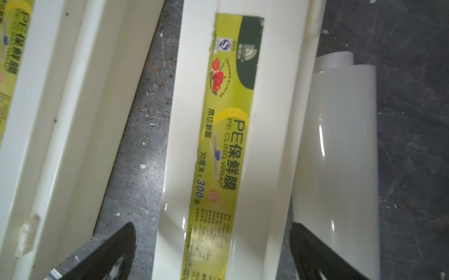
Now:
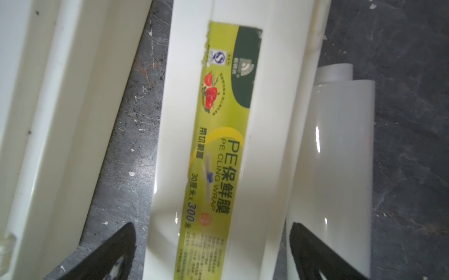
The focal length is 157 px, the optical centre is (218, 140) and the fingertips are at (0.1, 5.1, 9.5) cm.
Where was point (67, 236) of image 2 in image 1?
[82, 227]
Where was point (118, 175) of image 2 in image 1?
[130, 167]
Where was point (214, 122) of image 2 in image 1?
[221, 103]
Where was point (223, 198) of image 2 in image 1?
[230, 174]
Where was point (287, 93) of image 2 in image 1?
[288, 75]
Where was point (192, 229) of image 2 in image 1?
[201, 206]
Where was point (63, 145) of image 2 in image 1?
[83, 135]
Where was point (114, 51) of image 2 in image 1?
[129, 50]
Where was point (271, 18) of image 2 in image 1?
[272, 8]
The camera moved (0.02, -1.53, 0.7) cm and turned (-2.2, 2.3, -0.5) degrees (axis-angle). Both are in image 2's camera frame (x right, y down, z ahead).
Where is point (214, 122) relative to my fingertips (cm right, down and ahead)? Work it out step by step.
Same point in image 1: (221, 103)
Lens distortion: small
With the camera's turn undone = (221, 103) rotated by (2.2, -2.3, 0.5) degrees = (215, 97)
Disparity in y = 97 - 122 = -25 px
Pixels from centre = 97 - 140 = -43 px
Depth = (focal length * move down - pixels from centre * move ahead) / disparity = (157 * (-1.53) - (-43) * 0.7) / (-25) = (-240.21 - (-30.1)) / (-25) = -210.11 / (-25) = 8.4 cm
Right of the camera = (x - centre x) * depth / focal length = (214 - 218) * 8.4 / 157 = -0.2 cm
Down from the camera = (y - centre y) * depth / focal length = (122 - 140) * 8.4 / 157 = -1.0 cm
From the fingertips = (right, down, depth) - fingertips = (-0.2, -1.0, 8.4) - (0.1, 5.1, 9.5) = (-0.3, -6.1, -1.1) cm
Between the fingers? no
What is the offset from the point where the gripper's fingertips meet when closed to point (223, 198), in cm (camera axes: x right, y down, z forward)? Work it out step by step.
Same point in image 1: (230, 174)
Lens distortion: small
With the camera's turn undone = (230, 174) rotated by (2.2, -2.3, 0.5) degrees = (223, 168)
Disparity in y = 168 - 198 = -30 px
Pixels from centre = 168 - 140 = 28 px
Depth = (focal length * move down - pixels from centre * move ahead) / disparity = (157 * (-1.53) - 28 * 0.7) / (-30) = (-240.21 - 19.6) / (-30) = -259.81 / (-30) = 8.7 cm
Right of the camera: about 0.3 cm
Down from the camera: about 3.0 cm
From the fingertips = (right, down, depth) - fingertips = (0.3, 3.0, 8.7) - (0.1, 5.1, 9.5) = (0.2, -2.1, -0.8) cm
Between the fingers? no
